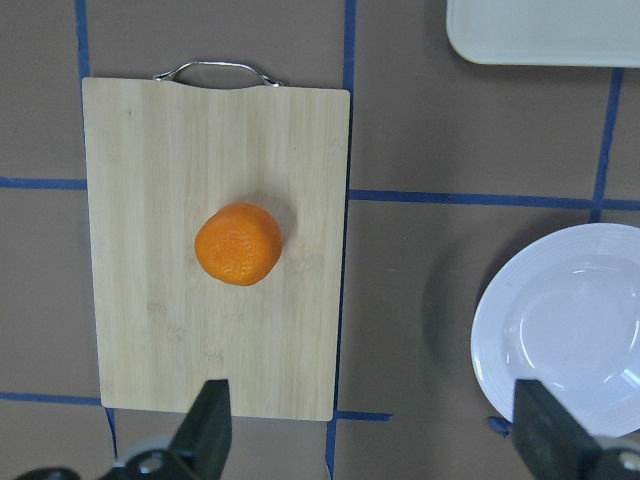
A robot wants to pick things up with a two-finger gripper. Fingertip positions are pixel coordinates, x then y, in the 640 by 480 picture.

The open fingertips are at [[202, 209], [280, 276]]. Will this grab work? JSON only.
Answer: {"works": true}

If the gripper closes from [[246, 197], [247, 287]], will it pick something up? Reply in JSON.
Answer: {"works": true}

